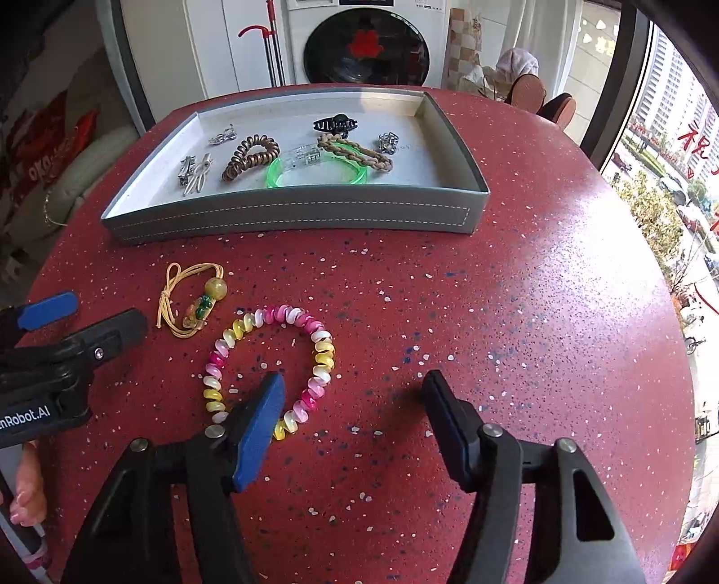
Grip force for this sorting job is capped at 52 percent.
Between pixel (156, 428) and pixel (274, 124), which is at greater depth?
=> pixel (274, 124)
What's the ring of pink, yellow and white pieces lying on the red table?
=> It's a beaded bracelet.
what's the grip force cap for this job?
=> The grip force cap is 52 percent.
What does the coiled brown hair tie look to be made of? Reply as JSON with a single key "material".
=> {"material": "plastic"}
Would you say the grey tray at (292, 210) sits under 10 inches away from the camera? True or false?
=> true
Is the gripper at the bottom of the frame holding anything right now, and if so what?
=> No, its jaws are open and it isn't holding anything.
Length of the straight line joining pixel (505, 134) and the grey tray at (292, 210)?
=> 11.9 inches
